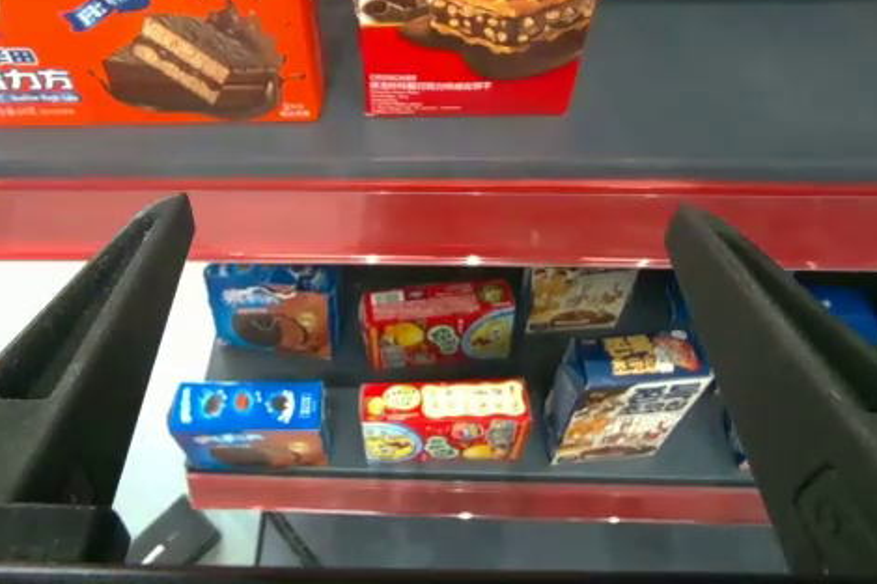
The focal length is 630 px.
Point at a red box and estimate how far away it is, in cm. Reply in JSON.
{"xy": [437, 418], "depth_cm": 52.4}
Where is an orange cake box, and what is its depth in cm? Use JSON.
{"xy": [88, 17], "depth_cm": 25.2}
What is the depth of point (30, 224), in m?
0.295
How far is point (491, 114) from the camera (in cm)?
28.6
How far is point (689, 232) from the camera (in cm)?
11.9
